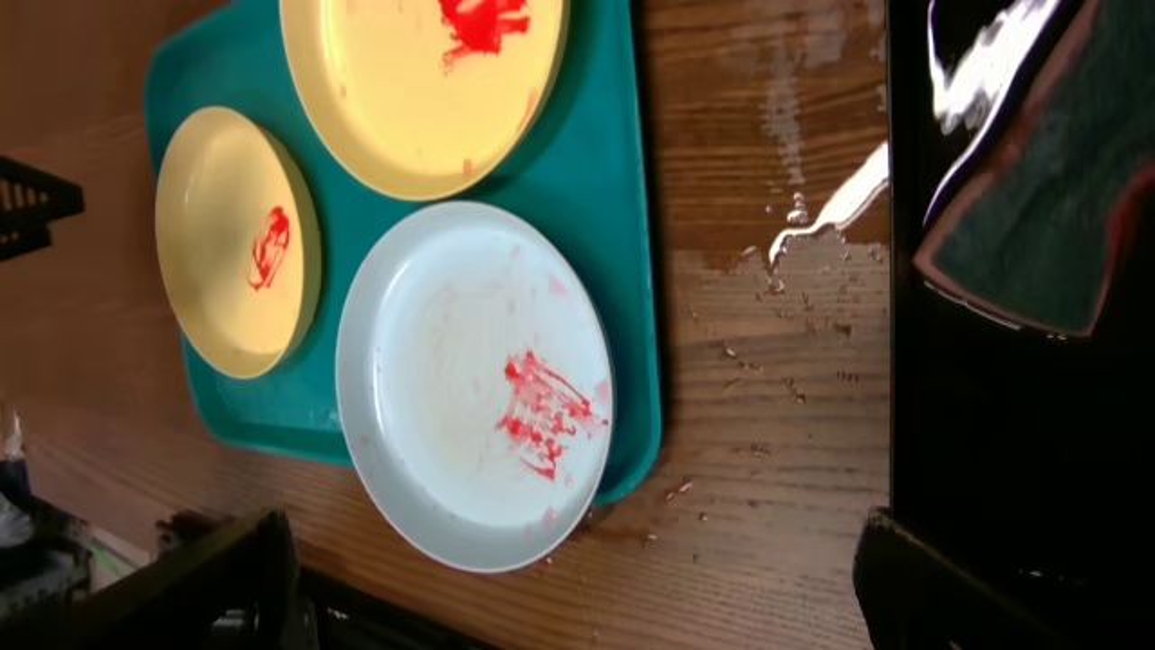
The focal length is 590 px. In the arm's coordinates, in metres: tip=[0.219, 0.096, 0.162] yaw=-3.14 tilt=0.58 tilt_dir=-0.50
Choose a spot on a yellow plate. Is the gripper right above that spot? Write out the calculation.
Yellow plate: at (239, 241)
Going straight down, the gripper lands at: (781, 350)
Error right in the picture ≈ -0.385 m
Error up in the picture ≈ 0.039 m
Picture right, in the arm's axes = (cos(yaw), sin(yaw)) = (cos(-3.14), sin(-3.14)) = (-1.000, -0.002)
Picture up, in the arm's axes = (-sin(yaw), cos(yaw)) = (0.002, -1.000)
Move = error right × picture right + error up × picture up = -0.385 × (-1.000, -0.002) + 0.039 × (0.002, -1.000) = (0.385, -0.038) m
Goal = tip + move = (0.219, 0.096) + (0.385, -0.038) = (0.604, 0.058) m
Distance to move = √(0.385² + (-0.038)²) = 0.387 m
Lined up (within 0.02 m)? 0.387 ≥ 0.02, so no
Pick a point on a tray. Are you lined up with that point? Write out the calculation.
Tray: at (567, 183)
Going straight down, the gripper lands at: (781, 350)
Error right in the picture ≈ -0.104 m
Error up in the picture ≈ 0.070 m
Picture right, in the arm's axes = (cos(yaw), sin(yaw)) = (cos(-3.14), sin(-3.14)) = (-1.000, -0.002)
Picture up, in the arm's axes = (-sin(yaw), cos(yaw)) = (0.002, -1.000)
Move = error right × picture right + error up × picture up = -0.104 × (-1.000, -0.002) + 0.070 × (0.002, -1.000) = (0.104, -0.070) m
Goal = tip + move = (0.219, 0.096) + (0.104, -0.070) = (0.323, 0.026) m
Distance to move = √(0.104² + (-0.070)²) = 0.125 m
Lined up (within 0.02 m)? 0.125 ≥ 0.02, so no
